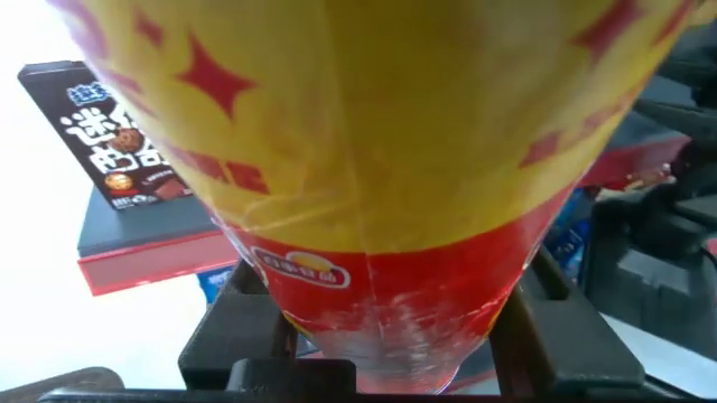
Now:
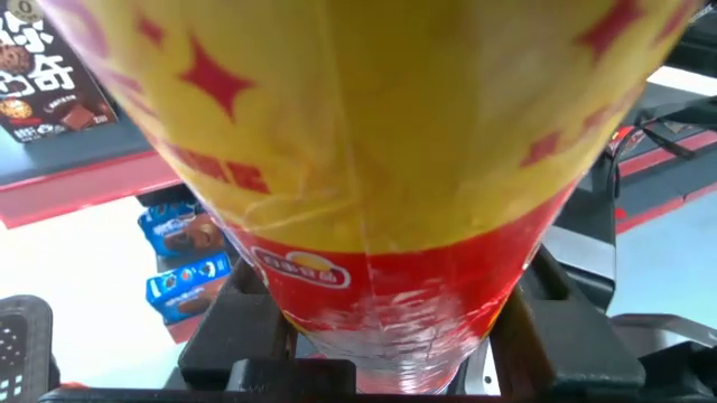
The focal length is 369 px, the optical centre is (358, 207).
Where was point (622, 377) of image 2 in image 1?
on the gripper
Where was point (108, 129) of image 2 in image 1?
[193, 198]
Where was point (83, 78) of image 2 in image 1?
hidden
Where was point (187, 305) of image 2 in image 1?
hidden
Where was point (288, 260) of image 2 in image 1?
on the gripper
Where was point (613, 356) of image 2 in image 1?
on the gripper
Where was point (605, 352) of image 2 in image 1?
on the gripper
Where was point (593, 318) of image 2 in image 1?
on the gripper
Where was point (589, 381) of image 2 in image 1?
on the gripper
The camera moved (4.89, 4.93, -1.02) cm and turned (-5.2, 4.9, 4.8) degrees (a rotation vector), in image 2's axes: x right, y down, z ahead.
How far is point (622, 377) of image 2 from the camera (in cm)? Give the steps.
Match in image 1: it moves with the camera, so can't triangulate
Depth ≈ 6.2 cm
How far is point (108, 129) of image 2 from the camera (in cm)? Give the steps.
Match in image 1: (193, 198)
Lens distortion: small
With the camera's turn undone = (193, 198) rotated by (5.2, -4.9, -4.8) degrees = (151, 179)
Disparity in y = 179 − 129 = 50 px
Pixels from centre = 179 − 207 = -28 px
Depth = (focal length × move down − pixels from centre × move ahead) / disparity = (369 × 4.93 − (-28) × (-1.02)) / 50 = (1819.17 − 28.56) / 50 = 1790.61 / 50 = 35.8 cm
